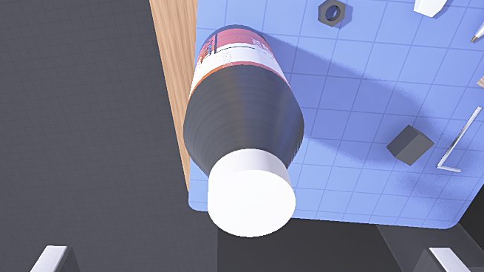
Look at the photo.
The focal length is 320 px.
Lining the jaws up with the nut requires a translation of 78 millimeters right and 39 millimeters up.
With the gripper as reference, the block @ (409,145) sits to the right.
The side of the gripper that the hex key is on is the right.
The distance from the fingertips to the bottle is 52 millimeters.
